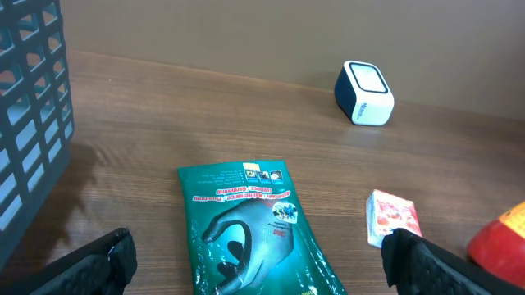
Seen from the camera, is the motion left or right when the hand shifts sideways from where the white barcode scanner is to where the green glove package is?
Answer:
left
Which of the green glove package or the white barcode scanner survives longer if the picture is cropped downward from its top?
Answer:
the green glove package
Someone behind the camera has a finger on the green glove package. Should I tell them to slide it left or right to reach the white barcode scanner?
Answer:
right
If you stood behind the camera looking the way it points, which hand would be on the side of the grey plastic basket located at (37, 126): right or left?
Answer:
left
